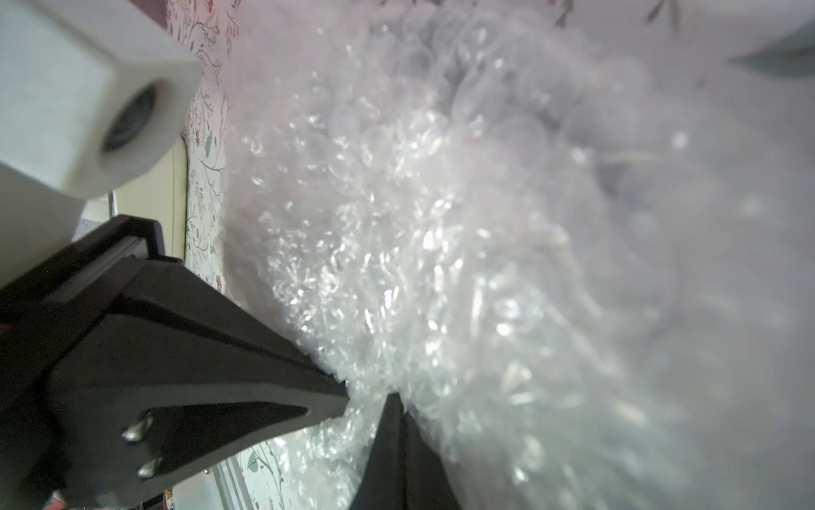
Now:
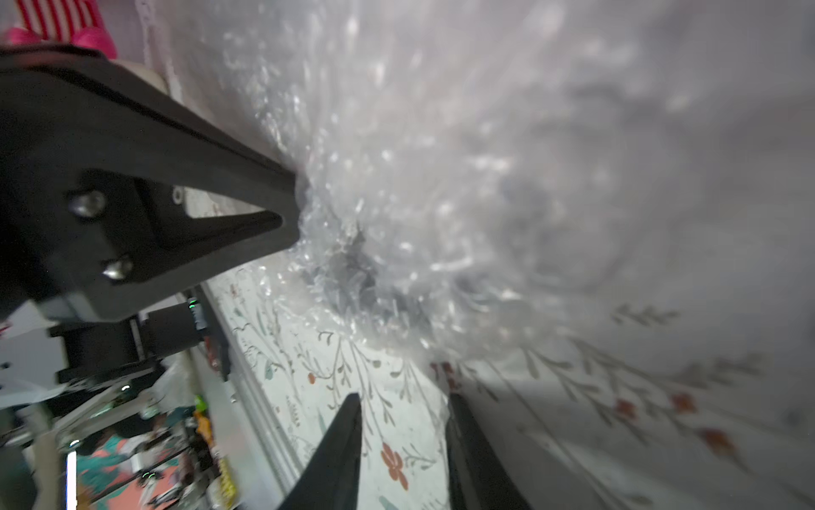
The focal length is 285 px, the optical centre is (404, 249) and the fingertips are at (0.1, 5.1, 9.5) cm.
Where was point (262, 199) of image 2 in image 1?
[301, 400]
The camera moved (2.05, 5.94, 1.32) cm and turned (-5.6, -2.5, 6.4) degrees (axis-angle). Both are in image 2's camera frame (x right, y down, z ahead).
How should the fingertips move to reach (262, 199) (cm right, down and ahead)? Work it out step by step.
Same point in image 1: (301, 400)
Lens distortion: small, but non-square pixels can throw off triangulation
Depth ~ 9.6 cm
Right of the camera = (x - centre x) * depth / focal length = (262 - 404) * 9.6 / 285 = -4.8 cm
Down from the camera = (y - centre y) * depth / focal length = (199 - 249) * 9.6 / 285 = -1.7 cm
From the fingertips = (right, down, depth) - fingertips = (-4.8, -1.7, 9.6) - (0.1, 5.1, 9.5) = (-4.9, -6.8, 0.1) cm
Between the fingers? no
